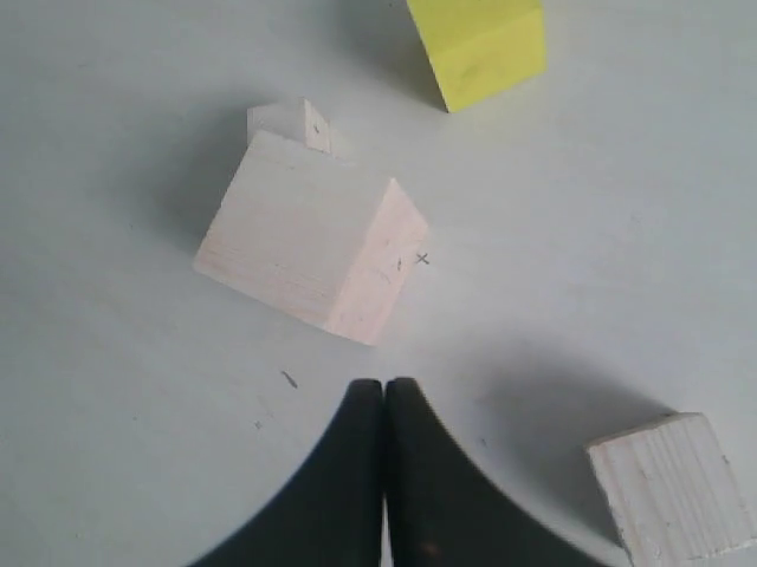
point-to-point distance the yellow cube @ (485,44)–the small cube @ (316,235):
5 inches
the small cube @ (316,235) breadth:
4 inches
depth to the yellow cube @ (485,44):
12 inches
